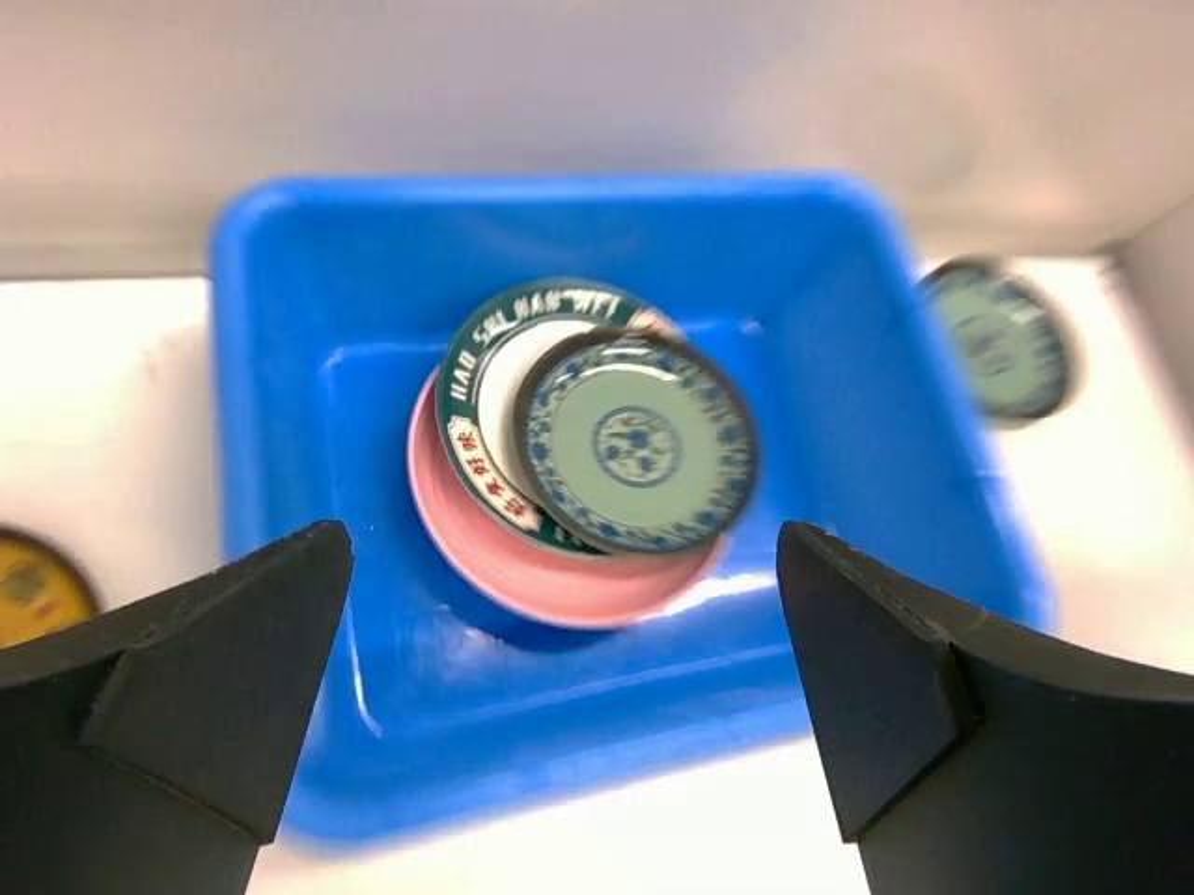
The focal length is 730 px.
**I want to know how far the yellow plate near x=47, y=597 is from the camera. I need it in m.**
0.378 metres

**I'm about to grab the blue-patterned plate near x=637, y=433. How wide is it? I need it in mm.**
150 millimetres

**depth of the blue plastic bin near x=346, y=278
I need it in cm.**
41.6 centimetres

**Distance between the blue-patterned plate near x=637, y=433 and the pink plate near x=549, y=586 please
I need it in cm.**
11.3 centimetres

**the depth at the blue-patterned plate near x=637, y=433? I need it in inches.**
17.9 inches

